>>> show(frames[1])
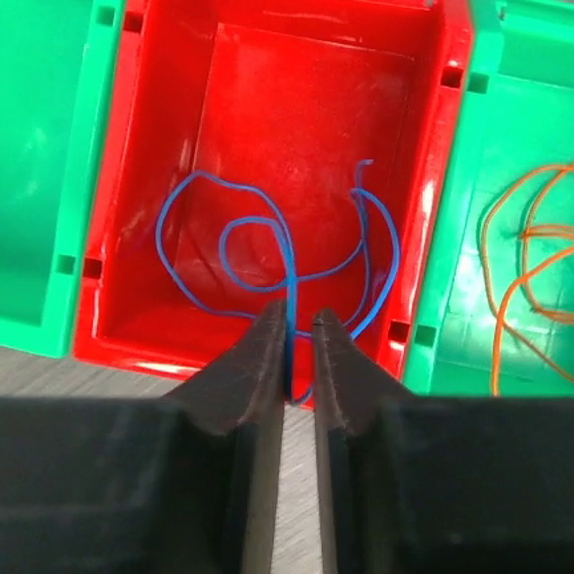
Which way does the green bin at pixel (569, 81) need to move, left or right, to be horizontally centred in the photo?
left
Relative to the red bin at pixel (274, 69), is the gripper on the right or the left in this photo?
right
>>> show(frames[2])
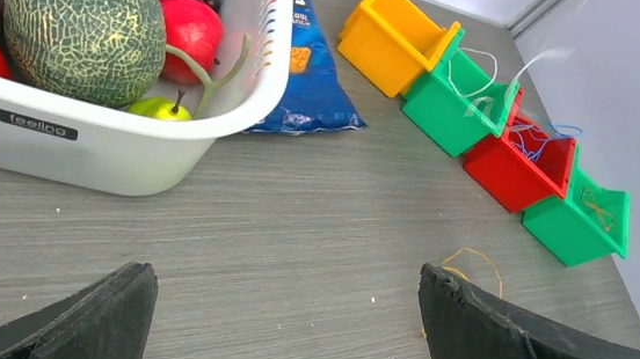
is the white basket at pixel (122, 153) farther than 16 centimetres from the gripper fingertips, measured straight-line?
yep
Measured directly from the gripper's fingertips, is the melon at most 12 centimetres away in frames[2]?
nope
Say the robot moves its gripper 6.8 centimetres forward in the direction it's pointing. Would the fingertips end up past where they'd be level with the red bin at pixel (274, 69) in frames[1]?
nope
